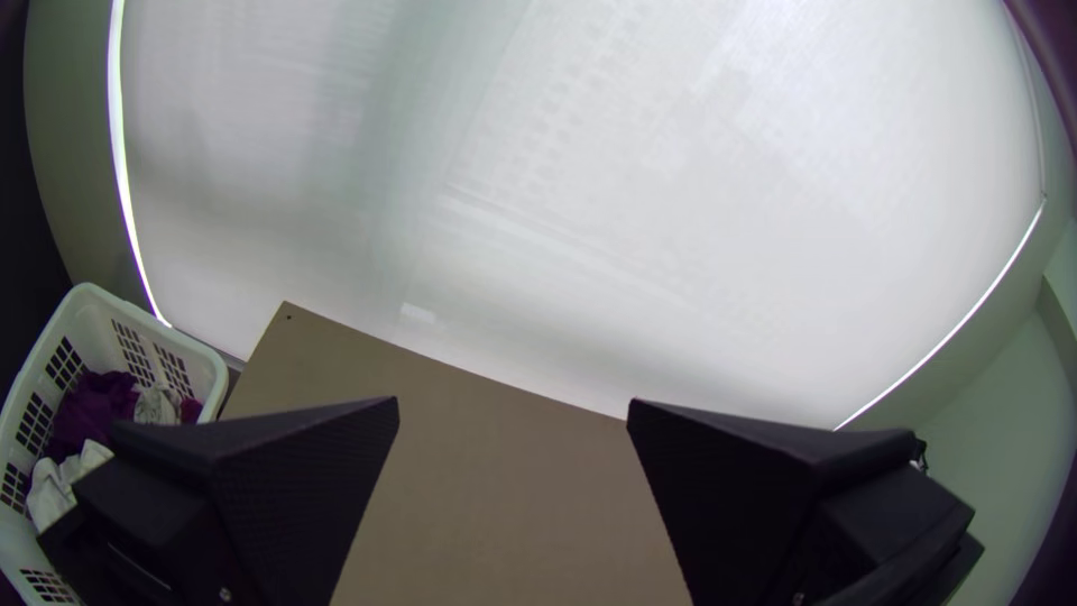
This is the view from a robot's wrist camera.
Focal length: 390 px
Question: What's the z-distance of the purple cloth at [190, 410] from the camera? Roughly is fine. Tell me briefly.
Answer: The depth is 19 in.

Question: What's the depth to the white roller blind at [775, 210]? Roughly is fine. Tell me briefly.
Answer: Approximately 16 in.

